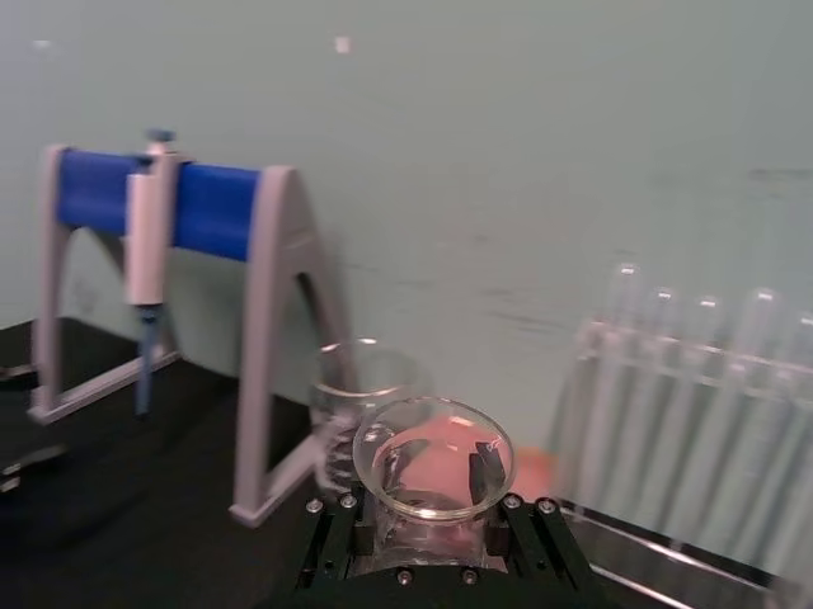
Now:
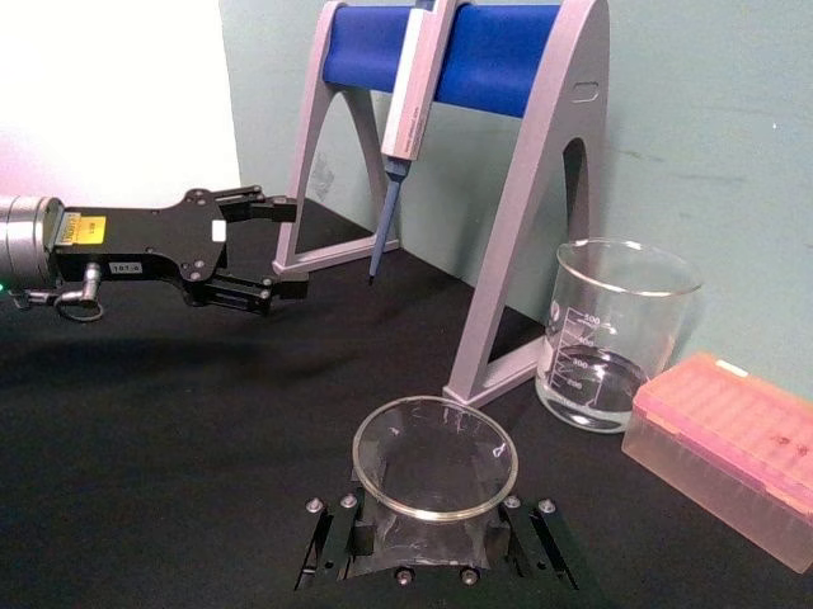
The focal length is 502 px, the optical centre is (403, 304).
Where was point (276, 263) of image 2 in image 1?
[37, 409]
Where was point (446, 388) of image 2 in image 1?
[232, 508]
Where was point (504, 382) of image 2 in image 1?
[289, 484]
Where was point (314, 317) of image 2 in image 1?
[89, 464]
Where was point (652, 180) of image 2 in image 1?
[376, 286]
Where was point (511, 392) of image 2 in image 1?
[296, 492]
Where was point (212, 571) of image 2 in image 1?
out of view
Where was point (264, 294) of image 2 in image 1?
[10, 485]
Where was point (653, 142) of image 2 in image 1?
[369, 257]
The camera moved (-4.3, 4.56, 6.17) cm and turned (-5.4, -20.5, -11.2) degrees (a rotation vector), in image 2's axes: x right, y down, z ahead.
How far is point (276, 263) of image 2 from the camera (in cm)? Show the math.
In image 1: (37, 409)
Lens distortion: small
Corrected for the turn = (37, 409) rotated by (5.4, 20.5, 11.2) degrees = (258, 303)
Shift in y = 303 − 263 = 40 px
Pixels from centre = 303 − 304 = -1 px
Depth = (focal length × move down − pixels from centre × move ahead) / shift = (502 × 4.56 − (-1) × 6.17) / 40 = (2289.12 − (-6.17)) / 40 = 2295.29 / 40 = 57.4 cm
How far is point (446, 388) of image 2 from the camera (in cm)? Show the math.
In image 1: (232, 508)
Lens distortion: small
Corrected for the turn = (232, 508) rotated by (5.4, 20.5, 11.2) degrees = (391, 427)
Shift in x = 391 − 446 = -55 px
Pixels from centre = 391 − 403 = -12 px
Depth = (focal length × move right − pixels from centre × move ahead) / shift = (502 × (-4.3) − (-12) × 6.17) / (-55) = (-2158.6 − (-74.04)) / (-55) = -2084.56 / (-55) = 37.9 cm
